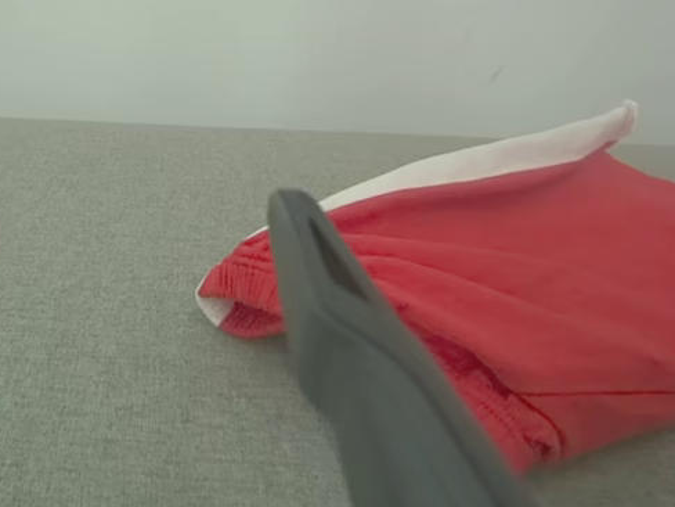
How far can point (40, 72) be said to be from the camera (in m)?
0.581

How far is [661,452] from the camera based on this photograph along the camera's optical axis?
0.285 m

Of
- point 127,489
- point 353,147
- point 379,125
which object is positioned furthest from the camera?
point 379,125

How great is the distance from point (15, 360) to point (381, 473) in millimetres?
219

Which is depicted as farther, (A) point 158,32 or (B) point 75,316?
(A) point 158,32

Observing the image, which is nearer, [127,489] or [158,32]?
[127,489]

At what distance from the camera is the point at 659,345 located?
0.269m

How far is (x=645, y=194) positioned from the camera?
0.409 metres

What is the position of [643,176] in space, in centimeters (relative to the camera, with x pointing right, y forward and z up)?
(16.9, 44.3, 4.6)

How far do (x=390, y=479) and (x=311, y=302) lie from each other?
0.082 ft

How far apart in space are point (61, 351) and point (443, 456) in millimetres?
224

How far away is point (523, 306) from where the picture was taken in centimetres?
26.2

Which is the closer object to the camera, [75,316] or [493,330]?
[493,330]

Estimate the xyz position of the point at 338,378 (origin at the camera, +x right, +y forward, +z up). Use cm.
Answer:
(0.0, 8.8, -1.5)

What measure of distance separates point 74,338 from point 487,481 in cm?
23.1

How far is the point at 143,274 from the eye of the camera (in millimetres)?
309

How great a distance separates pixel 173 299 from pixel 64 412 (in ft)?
0.249

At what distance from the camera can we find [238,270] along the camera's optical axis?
0.266 meters

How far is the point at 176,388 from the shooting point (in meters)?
0.258

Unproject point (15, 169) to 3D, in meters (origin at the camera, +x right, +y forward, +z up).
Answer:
(-0.194, 0.377, 0.051)

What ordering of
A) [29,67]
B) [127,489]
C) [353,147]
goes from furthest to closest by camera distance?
[29,67] > [353,147] > [127,489]

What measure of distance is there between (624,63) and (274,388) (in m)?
0.560

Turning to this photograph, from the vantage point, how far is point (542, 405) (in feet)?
0.776
